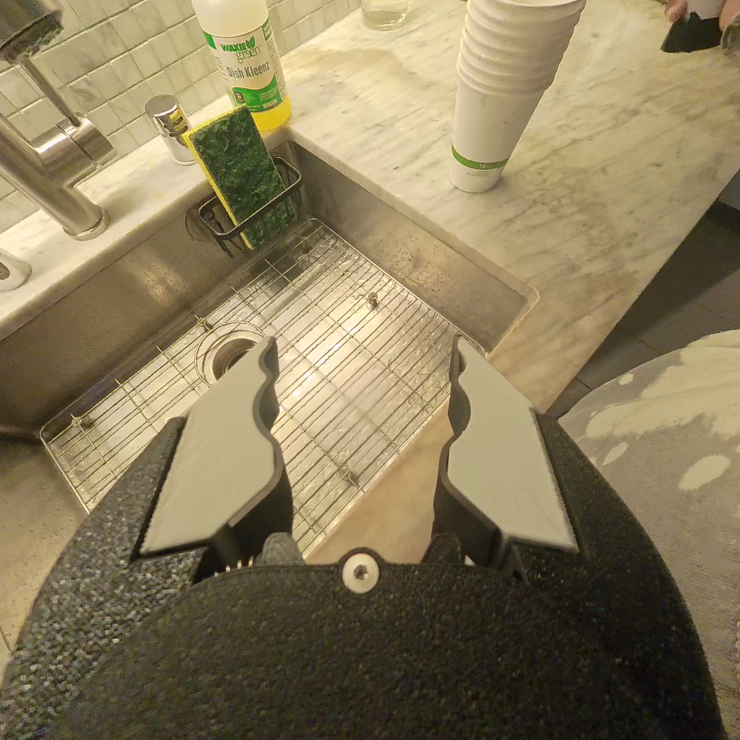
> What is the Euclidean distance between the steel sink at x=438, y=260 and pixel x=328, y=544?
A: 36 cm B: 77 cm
A: 36 cm
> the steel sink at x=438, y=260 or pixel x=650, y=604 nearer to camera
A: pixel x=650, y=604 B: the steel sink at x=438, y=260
A: pixel x=650, y=604
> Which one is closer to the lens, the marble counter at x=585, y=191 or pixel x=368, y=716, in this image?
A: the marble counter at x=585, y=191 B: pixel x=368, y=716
B: pixel x=368, y=716
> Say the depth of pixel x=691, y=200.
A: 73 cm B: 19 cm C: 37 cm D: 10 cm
C: 37 cm
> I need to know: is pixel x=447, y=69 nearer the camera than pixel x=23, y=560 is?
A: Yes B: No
B: No
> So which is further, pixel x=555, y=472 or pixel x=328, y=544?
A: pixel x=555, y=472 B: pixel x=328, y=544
B: pixel x=328, y=544
